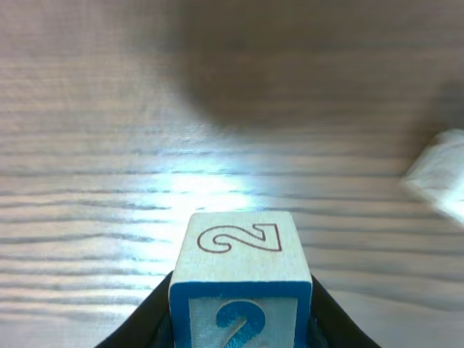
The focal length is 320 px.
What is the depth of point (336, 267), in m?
0.168
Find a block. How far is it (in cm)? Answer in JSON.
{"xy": [240, 291], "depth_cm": 6.5}
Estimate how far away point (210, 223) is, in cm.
8.4
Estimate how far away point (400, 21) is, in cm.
13.0
